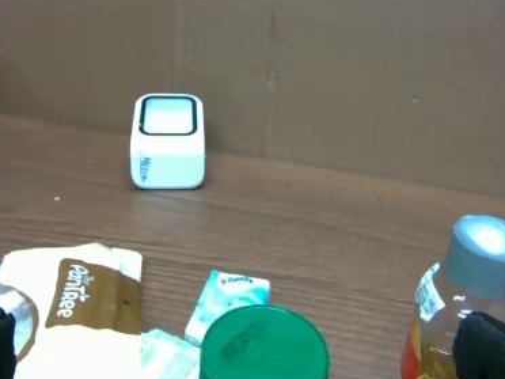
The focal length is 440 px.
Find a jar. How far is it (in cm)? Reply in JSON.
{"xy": [264, 366], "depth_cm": 21.2}
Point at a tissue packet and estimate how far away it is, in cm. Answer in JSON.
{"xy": [232, 291], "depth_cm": 34.3}
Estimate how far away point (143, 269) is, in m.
0.401
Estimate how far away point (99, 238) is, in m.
0.443
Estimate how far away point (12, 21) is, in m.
0.710
